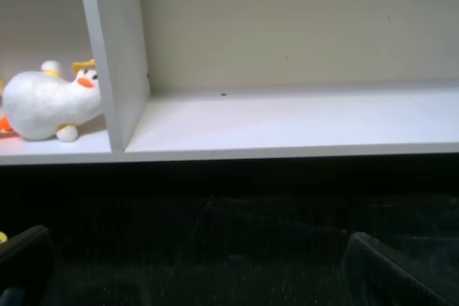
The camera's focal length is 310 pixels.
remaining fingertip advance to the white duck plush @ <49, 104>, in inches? 8.9 in
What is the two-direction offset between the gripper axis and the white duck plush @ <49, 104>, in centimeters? left 16.3 cm, down 4.6 cm
